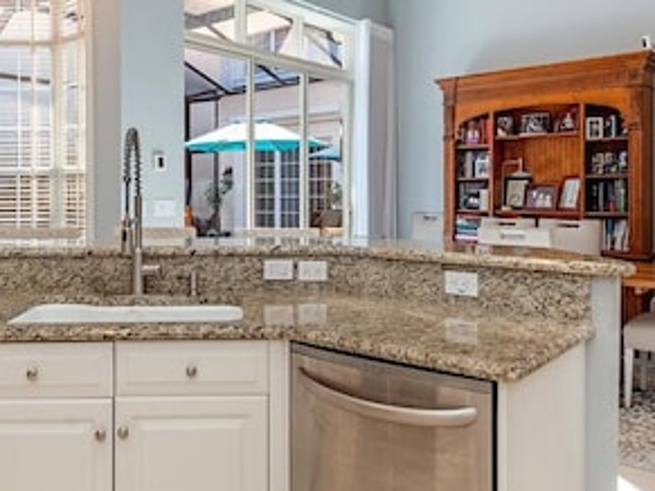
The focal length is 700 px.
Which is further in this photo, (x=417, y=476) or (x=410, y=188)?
(x=410, y=188)

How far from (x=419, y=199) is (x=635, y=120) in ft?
7.30

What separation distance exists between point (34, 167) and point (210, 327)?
3.66 meters

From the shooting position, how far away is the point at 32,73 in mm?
4848

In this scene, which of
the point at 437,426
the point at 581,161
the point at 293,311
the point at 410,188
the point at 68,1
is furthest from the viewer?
the point at 410,188

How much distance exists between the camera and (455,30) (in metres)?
6.62

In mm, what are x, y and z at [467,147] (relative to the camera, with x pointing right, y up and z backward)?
(1197, 874, -6245)

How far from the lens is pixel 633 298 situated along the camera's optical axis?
5041mm

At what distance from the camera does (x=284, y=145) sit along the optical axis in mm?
6083

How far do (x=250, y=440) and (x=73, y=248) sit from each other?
977 millimetres

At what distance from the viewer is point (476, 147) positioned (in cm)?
617

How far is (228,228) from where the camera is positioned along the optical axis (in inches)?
225

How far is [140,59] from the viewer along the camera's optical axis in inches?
178

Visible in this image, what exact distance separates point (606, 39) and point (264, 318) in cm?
490

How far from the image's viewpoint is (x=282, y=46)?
6.02 metres

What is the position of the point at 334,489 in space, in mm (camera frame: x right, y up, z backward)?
(8, -578, -1731)

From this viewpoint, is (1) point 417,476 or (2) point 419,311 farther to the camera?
(2) point 419,311

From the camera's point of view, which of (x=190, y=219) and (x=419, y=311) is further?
(x=190, y=219)

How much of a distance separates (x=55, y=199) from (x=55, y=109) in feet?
2.14

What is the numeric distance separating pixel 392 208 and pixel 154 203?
3.11m

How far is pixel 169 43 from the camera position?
185 inches

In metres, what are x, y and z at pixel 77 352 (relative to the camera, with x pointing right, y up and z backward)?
(-0.64, -0.27, -1.74)

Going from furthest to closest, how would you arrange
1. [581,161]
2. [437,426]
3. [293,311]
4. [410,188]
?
1. [410,188]
2. [581,161]
3. [293,311]
4. [437,426]
